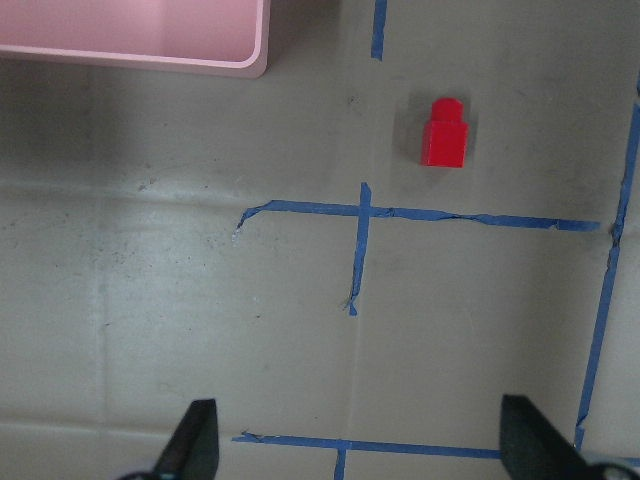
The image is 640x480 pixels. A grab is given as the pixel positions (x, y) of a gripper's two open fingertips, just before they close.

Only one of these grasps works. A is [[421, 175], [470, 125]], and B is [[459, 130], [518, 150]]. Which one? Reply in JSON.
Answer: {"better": "A", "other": "finger_hits_object"}

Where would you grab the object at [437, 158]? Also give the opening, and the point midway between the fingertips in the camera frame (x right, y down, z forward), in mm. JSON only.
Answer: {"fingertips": [[410, 133], [472, 135]], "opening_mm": 55, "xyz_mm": [105, -94, 412]}

